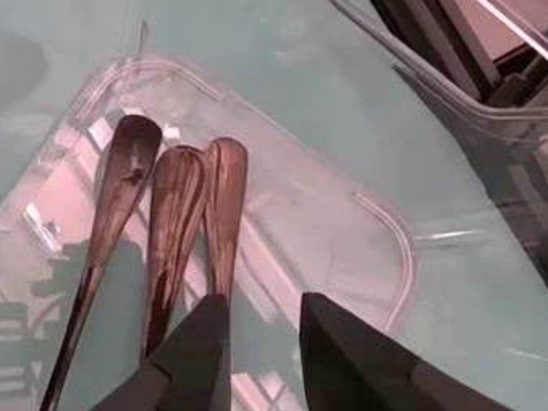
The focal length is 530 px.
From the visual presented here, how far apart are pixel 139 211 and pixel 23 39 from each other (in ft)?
0.248

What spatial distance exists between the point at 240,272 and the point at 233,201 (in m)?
0.027

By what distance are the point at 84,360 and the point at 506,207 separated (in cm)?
18.2

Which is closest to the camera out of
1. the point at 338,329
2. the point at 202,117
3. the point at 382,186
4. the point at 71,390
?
the point at 338,329

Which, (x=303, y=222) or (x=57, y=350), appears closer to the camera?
(x=57, y=350)

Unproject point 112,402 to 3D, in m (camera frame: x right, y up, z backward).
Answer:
(-0.020, -0.024, -0.061)

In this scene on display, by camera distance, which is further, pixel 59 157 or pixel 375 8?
pixel 375 8

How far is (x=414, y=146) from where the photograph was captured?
0.229m

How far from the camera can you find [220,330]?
3.30 inches

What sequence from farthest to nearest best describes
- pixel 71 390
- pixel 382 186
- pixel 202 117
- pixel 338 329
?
pixel 382 186, pixel 202 117, pixel 71 390, pixel 338 329

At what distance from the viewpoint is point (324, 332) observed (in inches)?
3.41

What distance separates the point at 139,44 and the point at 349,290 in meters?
0.125

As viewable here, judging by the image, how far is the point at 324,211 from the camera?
21.0cm

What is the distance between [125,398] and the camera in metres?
0.061

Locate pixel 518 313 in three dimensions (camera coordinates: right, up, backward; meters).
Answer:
(0.102, -0.046, -0.233)

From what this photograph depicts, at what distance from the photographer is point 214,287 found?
187 millimetres

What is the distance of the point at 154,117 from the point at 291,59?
0.205ft

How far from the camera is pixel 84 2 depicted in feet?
0.630

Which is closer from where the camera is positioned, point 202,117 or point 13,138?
point 13,138

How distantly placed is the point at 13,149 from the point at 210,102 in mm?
75

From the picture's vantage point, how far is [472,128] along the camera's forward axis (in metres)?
0.230

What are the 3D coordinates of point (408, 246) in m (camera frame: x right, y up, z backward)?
(0.053, -0.017, -0.220)

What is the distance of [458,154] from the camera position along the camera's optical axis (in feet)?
0.765
